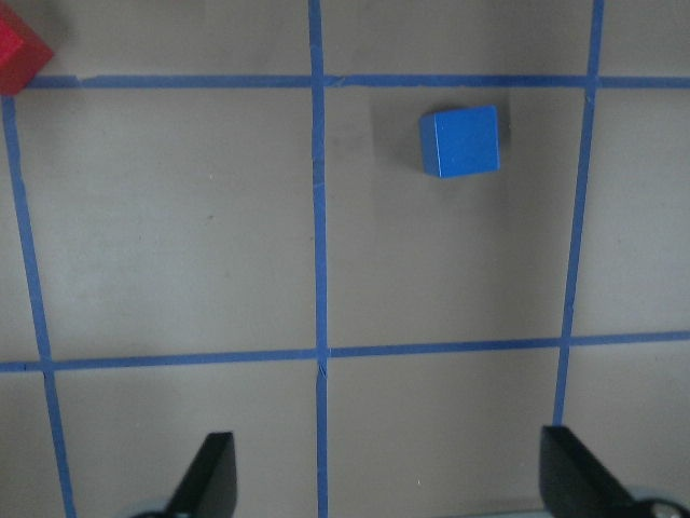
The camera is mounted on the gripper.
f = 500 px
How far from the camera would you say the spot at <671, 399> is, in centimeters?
51.4 centimeters

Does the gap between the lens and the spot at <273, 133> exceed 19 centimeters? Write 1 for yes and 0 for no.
1

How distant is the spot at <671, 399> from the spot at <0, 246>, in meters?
0.651 meters

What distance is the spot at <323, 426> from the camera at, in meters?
0.485 meters

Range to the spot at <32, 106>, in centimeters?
39.7 centimeters

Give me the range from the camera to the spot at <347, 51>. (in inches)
16.1 inches

